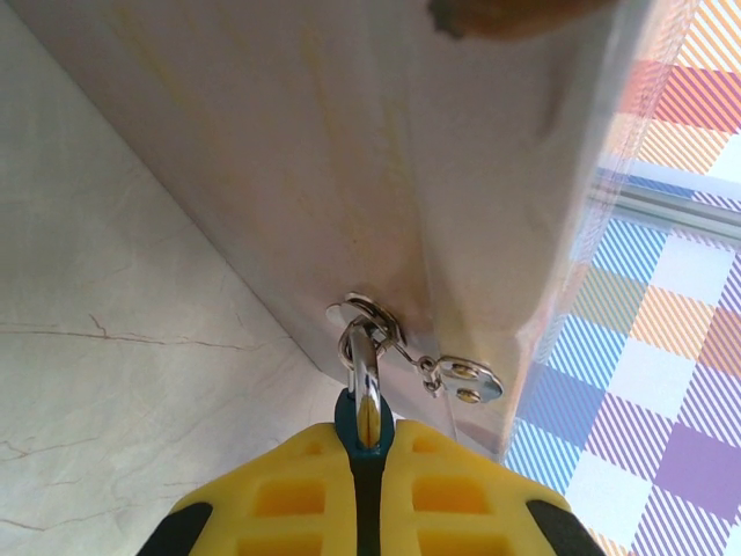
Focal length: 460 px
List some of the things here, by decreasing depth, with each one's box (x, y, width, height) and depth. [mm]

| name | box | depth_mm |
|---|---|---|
| colorful checkered cloth | [506, 218, 235, 338] | 620 |
| silver metal hasp latch | [327, 293, 177, 111] | 96 |

